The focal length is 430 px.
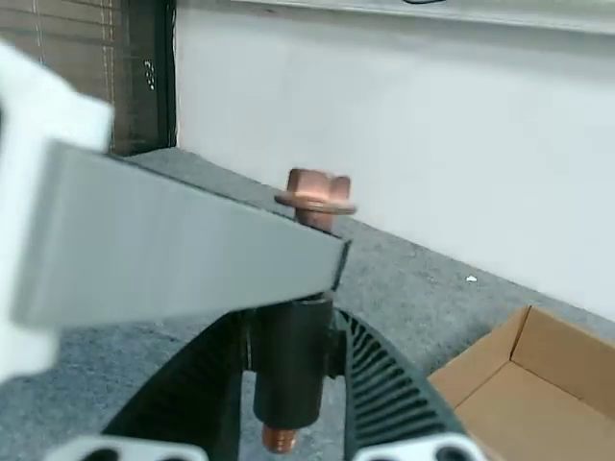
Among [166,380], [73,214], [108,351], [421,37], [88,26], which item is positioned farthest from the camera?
[88,26]

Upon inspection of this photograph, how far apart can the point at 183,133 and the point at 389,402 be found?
729mm

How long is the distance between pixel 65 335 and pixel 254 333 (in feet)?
0.85

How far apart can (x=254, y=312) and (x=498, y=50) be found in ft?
1.31

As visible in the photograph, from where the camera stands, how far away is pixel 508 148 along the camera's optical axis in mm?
430

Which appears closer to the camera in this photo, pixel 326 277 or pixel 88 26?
pixel 326 277

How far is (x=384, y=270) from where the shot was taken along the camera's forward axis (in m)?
0.45

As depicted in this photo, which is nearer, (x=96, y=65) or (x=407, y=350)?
(x=407, y=350)

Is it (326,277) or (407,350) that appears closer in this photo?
(326,277)

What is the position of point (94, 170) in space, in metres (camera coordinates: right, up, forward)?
(-0.028, 0.008, 0.055)

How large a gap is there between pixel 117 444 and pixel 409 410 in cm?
5.3

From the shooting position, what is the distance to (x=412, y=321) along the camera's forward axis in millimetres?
373

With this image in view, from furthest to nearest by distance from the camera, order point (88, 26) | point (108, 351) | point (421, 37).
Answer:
1. point (88, 26)
2. point (421, 37)
3. point (108, 351)

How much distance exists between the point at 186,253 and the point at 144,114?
71.4 centimetres

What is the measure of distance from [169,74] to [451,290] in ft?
1.82

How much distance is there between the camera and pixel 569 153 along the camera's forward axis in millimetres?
400

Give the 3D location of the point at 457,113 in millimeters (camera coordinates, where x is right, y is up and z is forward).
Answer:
(144, 122, 451)

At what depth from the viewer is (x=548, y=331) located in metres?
0.31

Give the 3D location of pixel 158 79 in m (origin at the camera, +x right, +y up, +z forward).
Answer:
(-0.255, 0.241, 0.692)

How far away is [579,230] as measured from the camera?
1.353 ft

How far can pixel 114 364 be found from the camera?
0.953ft

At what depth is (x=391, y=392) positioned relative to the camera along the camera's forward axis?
0.09 m

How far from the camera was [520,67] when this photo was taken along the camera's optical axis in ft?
1.33
